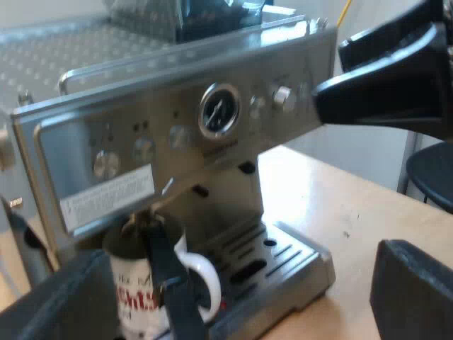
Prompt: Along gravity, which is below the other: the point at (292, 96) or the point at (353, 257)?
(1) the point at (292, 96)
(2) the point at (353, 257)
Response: 2

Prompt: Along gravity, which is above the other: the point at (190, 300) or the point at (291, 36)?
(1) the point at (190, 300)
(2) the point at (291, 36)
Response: 2

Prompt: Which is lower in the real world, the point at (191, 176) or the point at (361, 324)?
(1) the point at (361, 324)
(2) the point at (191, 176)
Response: 1

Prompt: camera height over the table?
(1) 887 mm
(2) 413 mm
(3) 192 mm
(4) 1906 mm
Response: 2

